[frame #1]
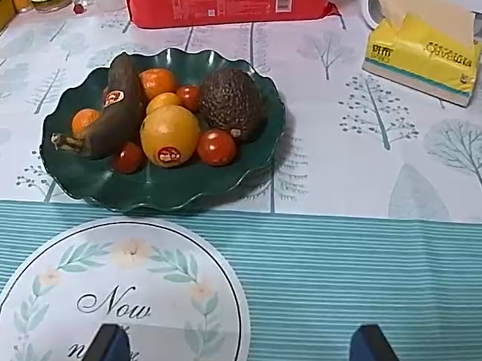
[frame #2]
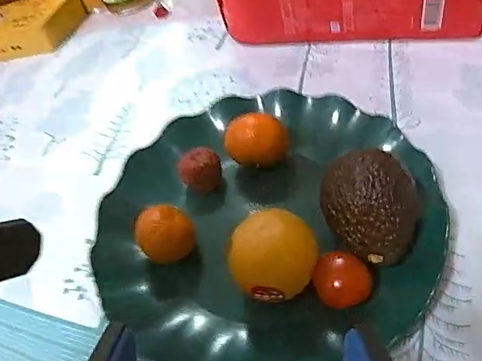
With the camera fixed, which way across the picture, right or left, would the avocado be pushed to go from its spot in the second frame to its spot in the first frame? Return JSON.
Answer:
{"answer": "left"}
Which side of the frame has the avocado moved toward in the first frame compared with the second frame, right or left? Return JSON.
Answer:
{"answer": "left"}
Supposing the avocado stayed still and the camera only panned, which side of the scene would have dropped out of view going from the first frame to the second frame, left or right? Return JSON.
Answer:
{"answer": "right"}
